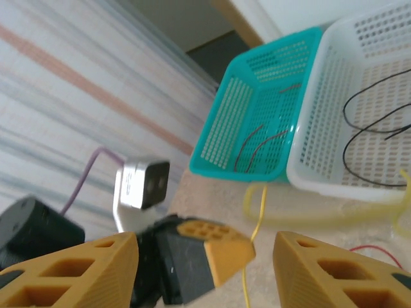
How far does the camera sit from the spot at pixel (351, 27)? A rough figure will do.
47 centimeters or so.
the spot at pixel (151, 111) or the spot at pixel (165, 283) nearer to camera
That would be the spot at pixel (165, 283).
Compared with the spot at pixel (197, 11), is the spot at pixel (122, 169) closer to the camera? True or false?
True
